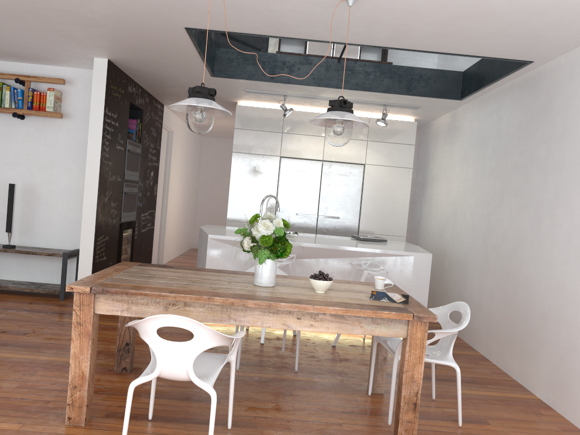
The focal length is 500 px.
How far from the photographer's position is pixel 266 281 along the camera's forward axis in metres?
2.97

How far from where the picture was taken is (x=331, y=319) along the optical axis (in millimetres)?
2622

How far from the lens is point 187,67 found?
509cm

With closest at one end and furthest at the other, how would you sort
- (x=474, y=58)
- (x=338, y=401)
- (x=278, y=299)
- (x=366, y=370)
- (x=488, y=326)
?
1. (x=278, y=299)
2. (x=338, y=401)
3. (x=366, y=370)
4. (x=488, y=326)
5. (x=474, y=58)

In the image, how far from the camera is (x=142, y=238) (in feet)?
22.7

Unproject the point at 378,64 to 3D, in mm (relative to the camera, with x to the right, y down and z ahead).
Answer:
(944, -1637, 5385)

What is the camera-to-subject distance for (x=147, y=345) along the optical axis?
403 centimetres

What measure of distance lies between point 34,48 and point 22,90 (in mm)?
720

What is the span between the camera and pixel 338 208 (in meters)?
6.67

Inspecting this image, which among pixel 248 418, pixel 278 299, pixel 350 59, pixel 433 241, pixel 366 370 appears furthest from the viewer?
pixel 433 241

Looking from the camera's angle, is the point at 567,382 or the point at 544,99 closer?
the point at 567,382

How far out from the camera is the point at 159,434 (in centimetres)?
258

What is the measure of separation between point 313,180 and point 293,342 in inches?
107

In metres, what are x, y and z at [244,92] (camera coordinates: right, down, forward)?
(-0.54, -1.51, 6.06)

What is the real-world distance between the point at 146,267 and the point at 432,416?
6.73 ft

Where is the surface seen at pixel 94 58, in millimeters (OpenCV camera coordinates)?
(-1959, -1590, 5027)

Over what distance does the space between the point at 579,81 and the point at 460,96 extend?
199 centimetres

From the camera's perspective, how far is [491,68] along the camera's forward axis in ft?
15.2

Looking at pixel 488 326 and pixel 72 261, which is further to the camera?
pixel 72 261

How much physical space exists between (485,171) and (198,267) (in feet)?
9.85

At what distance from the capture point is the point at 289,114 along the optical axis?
5997 millimetres

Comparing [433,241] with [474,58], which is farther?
[433,241]

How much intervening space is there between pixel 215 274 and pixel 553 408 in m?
2.47
